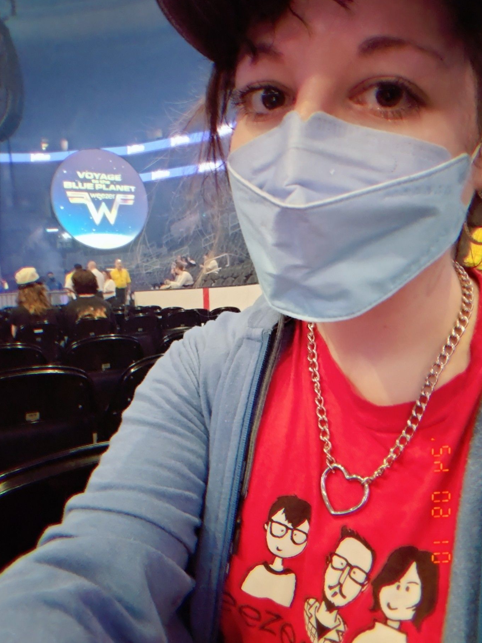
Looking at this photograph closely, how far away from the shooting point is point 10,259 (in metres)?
13.5

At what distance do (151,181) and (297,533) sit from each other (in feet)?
47.9

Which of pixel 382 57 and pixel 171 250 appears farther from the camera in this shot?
pixel 171 250

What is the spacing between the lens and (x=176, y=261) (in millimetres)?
11173

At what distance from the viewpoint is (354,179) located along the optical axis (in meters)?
0.62

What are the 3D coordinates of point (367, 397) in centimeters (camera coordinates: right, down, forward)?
(21, 12, 67)

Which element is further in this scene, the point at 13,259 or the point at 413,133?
the point at 13,259

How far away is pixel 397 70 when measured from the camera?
585 mm

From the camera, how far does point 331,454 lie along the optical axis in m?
0.66

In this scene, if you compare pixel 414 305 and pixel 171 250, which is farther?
pixel 171 250

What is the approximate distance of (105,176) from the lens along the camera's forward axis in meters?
10.9

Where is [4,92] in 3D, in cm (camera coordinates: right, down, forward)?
(-755, -732, 1296)

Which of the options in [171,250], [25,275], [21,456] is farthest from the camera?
[171,250]

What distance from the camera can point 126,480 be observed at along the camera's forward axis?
0.63 metres

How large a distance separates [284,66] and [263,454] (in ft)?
2.03

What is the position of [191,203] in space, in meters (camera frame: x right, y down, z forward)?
(-0.15, -0.34, 1.19)

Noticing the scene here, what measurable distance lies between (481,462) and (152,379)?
54cm

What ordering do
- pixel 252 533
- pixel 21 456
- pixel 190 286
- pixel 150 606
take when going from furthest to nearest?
pixel 190 286 > pixel 21 456 > pixel 252 533 > pixel 150 606

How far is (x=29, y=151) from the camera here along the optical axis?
1403cm

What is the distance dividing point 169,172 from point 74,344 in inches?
501

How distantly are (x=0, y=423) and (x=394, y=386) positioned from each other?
1.68 m

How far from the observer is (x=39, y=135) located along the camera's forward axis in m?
13.9

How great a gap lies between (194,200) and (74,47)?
15.7m
